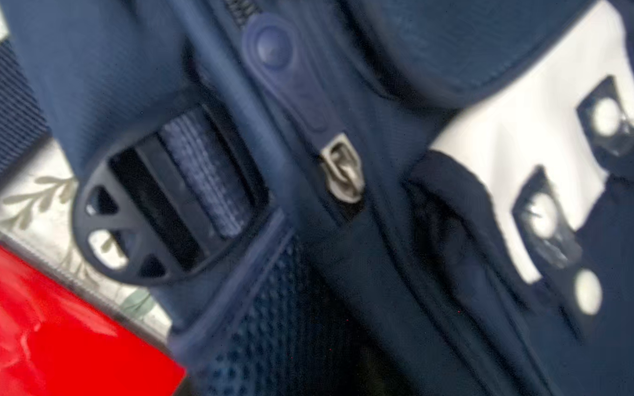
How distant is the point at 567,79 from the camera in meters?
0.118

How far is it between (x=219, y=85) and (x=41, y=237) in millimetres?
74

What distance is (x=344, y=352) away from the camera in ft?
0.247

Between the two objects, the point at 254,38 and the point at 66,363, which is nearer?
the point at 254,38

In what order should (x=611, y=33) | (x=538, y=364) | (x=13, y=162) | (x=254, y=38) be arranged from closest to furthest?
1. (x=254, y=38)
2. (x=13, y=162)
3. (x=538, y=364)
4. (x=611, y=33)

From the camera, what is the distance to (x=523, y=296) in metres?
0.106

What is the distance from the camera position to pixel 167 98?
2.48 inches

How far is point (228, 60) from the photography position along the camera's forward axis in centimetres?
6.2

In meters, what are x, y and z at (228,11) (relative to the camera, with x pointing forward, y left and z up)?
(0.061, 0.018, 0.035)

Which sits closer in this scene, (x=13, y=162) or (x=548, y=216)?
(x=13, y=162)

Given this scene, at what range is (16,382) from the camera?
83mm

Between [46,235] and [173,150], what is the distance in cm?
6.3

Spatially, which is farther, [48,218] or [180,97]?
[48,218]

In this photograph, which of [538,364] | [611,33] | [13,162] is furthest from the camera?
[611,33]

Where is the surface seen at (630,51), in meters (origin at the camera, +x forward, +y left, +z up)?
(0.138, -0.128, 0.057)

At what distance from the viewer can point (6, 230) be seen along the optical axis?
0.084 m

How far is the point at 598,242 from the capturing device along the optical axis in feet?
0.422

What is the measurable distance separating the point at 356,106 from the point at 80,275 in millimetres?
95

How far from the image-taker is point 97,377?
0.094 meters

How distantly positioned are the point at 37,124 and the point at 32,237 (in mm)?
31

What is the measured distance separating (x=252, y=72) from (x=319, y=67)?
1.5 cm

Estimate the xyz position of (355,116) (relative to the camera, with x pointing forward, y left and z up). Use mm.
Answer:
(77, -9, 19)
